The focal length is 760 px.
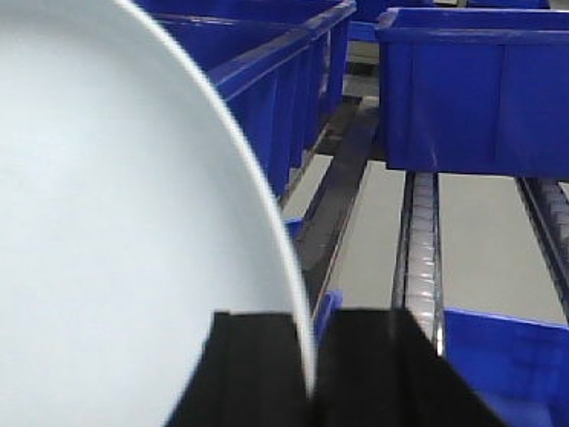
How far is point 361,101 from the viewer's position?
116.8cm

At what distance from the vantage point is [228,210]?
0.478ft

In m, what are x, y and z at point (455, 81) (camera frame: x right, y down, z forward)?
(0.193, -0.149, 0.844)

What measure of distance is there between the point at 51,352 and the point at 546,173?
0.798 meters

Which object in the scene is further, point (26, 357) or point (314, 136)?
point (314, 136)

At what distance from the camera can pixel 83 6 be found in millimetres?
149

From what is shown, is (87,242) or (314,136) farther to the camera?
(314,136)

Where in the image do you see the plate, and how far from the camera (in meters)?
[16,274], 0.157 meters

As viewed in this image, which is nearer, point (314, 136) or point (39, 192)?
point (39, 192)

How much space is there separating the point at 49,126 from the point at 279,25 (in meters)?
0.839

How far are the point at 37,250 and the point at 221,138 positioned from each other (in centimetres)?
4.3

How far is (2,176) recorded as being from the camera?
154 mm

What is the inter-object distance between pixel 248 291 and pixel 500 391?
1.305 metres

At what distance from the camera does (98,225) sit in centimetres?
15.0

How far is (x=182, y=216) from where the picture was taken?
14.6 centimetres

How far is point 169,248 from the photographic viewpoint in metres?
0.148

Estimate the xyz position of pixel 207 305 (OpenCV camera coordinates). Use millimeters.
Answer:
(-15, 18, 150)

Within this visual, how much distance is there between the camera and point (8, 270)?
0.158 meters
